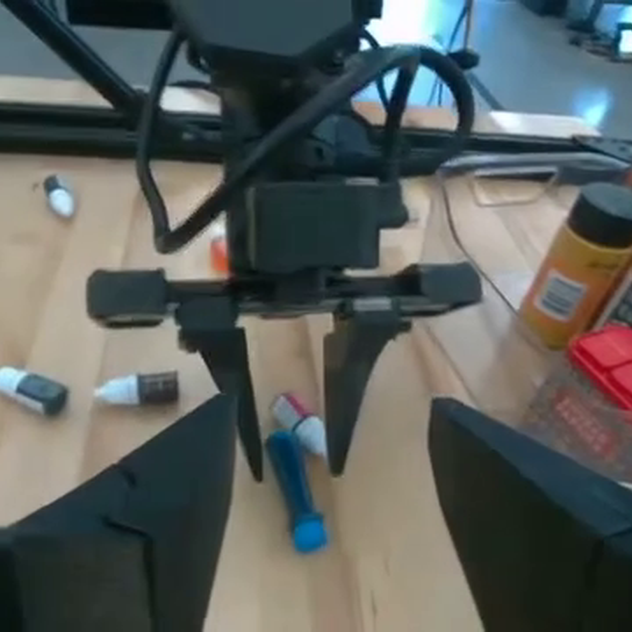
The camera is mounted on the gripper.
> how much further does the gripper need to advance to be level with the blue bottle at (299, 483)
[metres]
0.154 metres
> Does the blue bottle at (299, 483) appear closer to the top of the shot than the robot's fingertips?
no
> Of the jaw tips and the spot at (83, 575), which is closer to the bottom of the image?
the spot at (83, 575)
